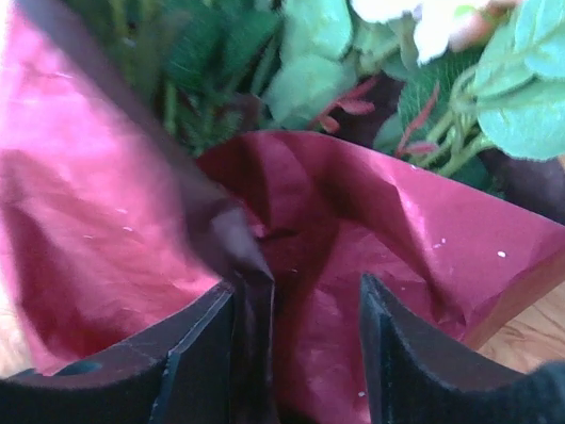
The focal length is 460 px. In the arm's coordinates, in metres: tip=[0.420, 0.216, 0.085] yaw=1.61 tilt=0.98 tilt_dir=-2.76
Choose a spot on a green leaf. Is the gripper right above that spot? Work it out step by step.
Green leaf: at (545, 119)
Going straight down, the gripper lands at: (325, 280)
Error right in the image ≈ 0.072 m
Error up in the image ≈ 0.050 m
Image right, in the arm's axes = (cos(yaw), sin(yaw)) = (cos(1.61), sin(1.61)) = (-0.039, 0.999)
Image up, in the arm's axes = (-sin(yaw), cos(yaw)) = (-0.999, -0.039)
Move = error right × image right + error up × image up = 0.072 × (-0.039, 0.999) + 0.050 × (-0.999, -0.039) = (-0.053, 0.070) m
New position = tip + move = (0.420, 0.216) + (-0.053, 0.070) = (0.367, 0.286) m
Distance to move = √((-0.053)² + 0.070²) = 0.088 m
Lined up (within 0.02 m)? 0.088 ≥ 0.02, so no
